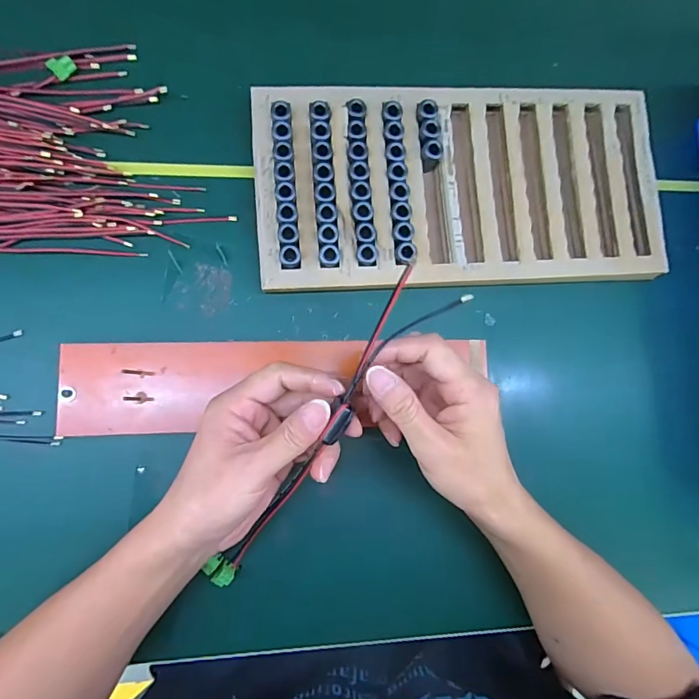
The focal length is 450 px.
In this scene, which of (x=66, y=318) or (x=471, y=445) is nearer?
(x=471, y=445)

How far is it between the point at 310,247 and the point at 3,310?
24.8 cm

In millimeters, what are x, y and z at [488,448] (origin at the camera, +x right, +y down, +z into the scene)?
(88, 63, 283)

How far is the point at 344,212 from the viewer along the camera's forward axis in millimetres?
369

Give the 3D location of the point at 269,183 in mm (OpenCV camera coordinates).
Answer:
(-66, -138, 371)

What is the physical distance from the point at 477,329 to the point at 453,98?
20.4 centimetres

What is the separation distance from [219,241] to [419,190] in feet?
0.579

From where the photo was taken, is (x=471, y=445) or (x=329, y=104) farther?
(x=329, y=104)

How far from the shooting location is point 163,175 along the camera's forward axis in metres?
0.381

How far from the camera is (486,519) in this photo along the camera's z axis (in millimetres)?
296

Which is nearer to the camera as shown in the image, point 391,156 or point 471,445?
point 471,445

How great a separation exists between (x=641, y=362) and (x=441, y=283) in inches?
8.13

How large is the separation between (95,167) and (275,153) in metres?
0.151

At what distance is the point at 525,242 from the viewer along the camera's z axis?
0.387m

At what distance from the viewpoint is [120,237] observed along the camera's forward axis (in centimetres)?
36.7

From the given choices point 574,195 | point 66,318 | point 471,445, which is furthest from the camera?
point 574,195

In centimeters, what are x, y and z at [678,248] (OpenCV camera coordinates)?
(30.8, -9.5, 41.8)

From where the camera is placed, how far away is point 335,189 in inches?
14.55

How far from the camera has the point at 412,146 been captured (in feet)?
1.254

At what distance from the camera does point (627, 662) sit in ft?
1.008

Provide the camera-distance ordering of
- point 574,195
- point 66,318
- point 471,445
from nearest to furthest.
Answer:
point 471,445 → point 66,318 → point 574,195

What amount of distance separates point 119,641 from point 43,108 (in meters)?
0.413

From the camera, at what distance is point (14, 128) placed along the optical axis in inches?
14.17
